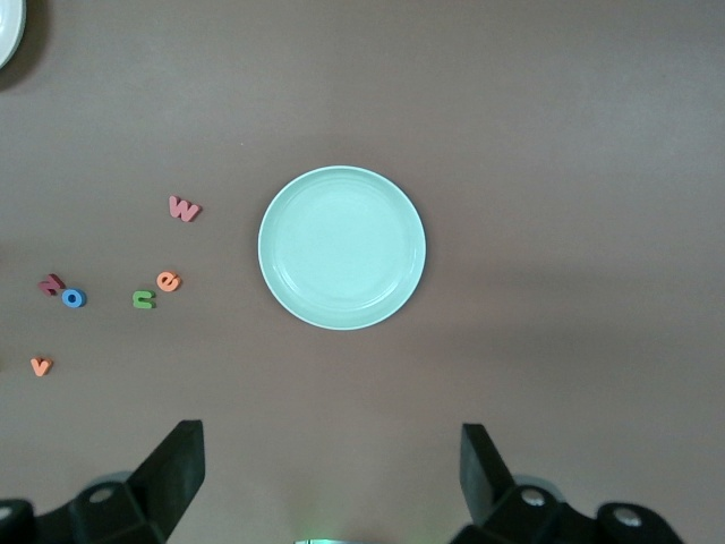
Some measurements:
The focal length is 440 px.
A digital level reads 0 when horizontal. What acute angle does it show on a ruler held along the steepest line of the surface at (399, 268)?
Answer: approximately 20°
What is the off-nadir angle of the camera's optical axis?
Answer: approximately 14°
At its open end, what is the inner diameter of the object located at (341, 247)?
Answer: approximately 19 cm
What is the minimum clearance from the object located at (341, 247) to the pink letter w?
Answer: approximately 8 cm
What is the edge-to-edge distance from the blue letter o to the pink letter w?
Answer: approximately 16 cm
